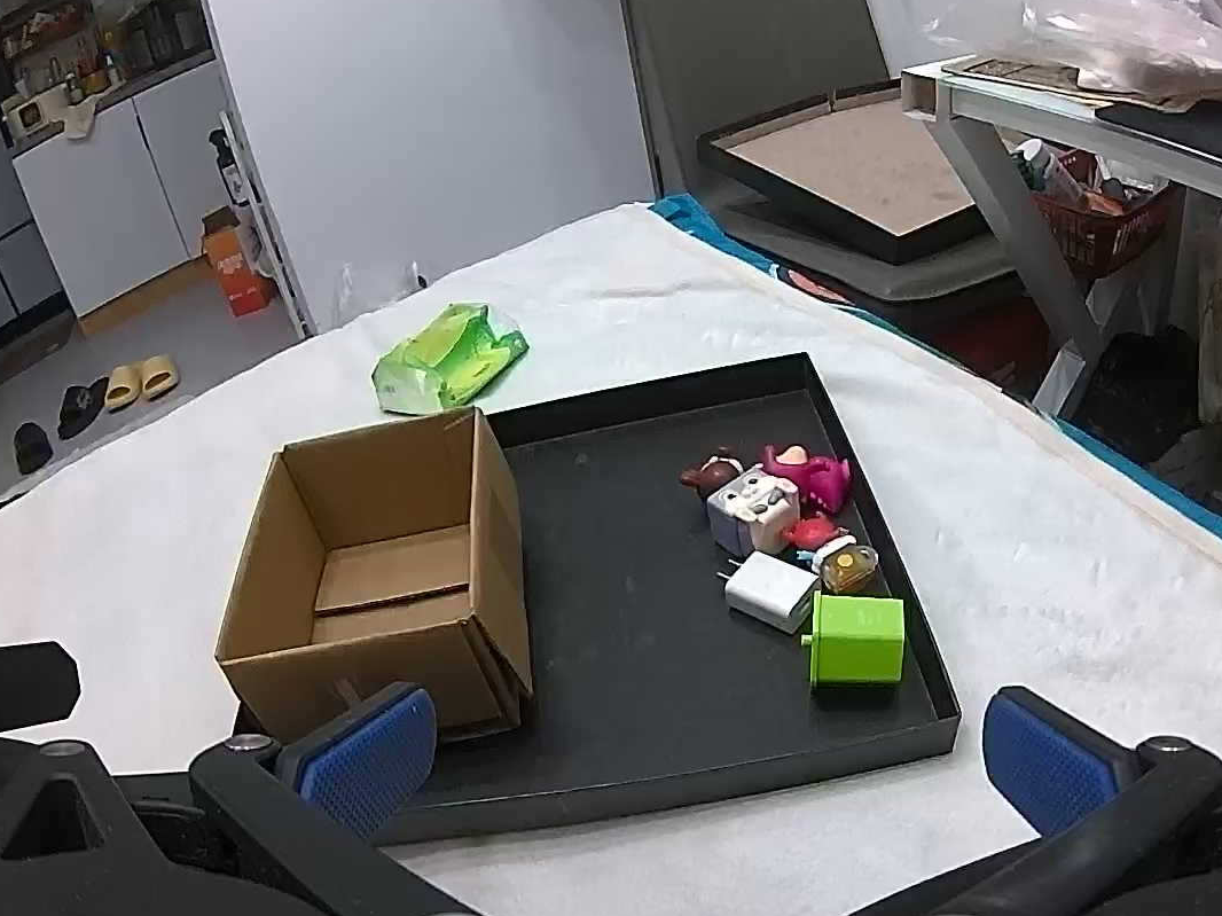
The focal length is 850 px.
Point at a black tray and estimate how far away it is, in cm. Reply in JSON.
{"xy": [672, 698], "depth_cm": 46.9}
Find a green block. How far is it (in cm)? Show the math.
Position in the image: (856, 636)
Edge pixels: (801, 640), (903, 640)
Apparent size = 903 − 801 = 102 px
True size ≈ 5.3 cm
Distance from the camera = focal length × true size ÷ apparent size = 850 × 5.3 ÷ 102 = 44.2 cm
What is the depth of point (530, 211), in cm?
192.1
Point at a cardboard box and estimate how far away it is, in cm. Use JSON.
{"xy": [380, 569], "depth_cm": 56.7}
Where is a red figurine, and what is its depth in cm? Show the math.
Position in the image: (825, 480)
Edge pixels: (762, 463), (847, 490)
Apparent size = √((847 − 762)² + (490 − 463)²) = 89 px
True size ≈ 5.9 cm
Distance from the camera = focal length × true size ÷ apparent size = 850 × 5.9 ÷ 89 = 56.3 cm
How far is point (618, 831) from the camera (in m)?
0.41
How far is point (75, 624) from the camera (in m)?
0.59
